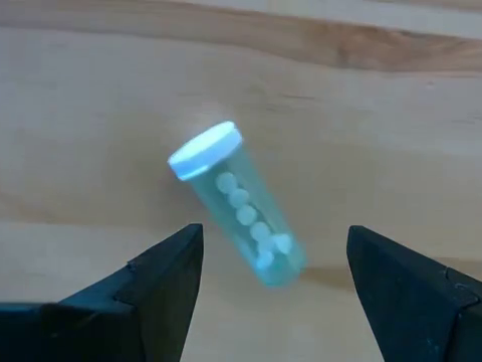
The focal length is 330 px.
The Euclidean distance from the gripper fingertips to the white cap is 0.039 m.
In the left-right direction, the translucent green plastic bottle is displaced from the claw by 0.010 m to the left.
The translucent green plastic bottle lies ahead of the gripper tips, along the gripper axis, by 0.014 m.
